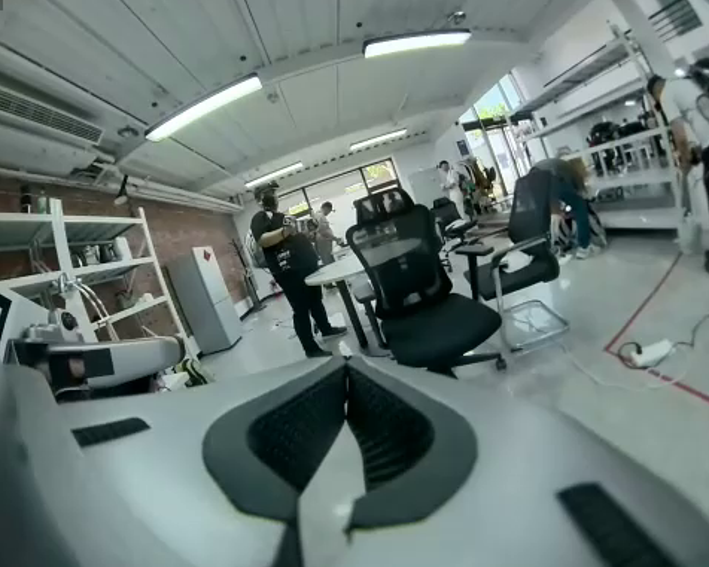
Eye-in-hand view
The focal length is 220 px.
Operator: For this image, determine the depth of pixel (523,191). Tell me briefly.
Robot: Relative to the camera, pixel (523,191) sits at a depth of 3.8 feet.
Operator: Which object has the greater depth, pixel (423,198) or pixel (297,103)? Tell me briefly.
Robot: Between pixel (423,198) and pixel (297,103), the greater distance from the camera belongs to pixel (423,198).
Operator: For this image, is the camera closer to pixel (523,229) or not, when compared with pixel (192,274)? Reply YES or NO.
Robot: YES
